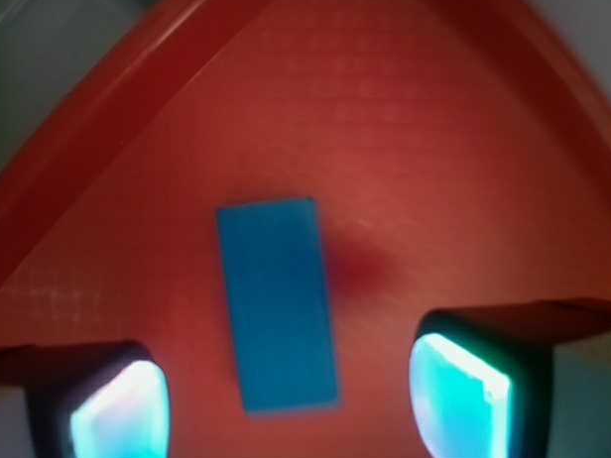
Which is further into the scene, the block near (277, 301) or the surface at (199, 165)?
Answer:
Looks like the surface at (199, 165).
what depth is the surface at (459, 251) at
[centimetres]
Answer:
The camera is 13.8cm from the surface at (459, 251).
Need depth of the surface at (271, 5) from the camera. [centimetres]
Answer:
Roughly 13.5cm.
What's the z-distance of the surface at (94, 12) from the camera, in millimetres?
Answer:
Roughly 141mm from the viewpoint.
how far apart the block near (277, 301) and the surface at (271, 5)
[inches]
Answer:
roughly 4.8in
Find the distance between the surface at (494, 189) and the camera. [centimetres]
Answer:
Somewhere near 13.9cm.
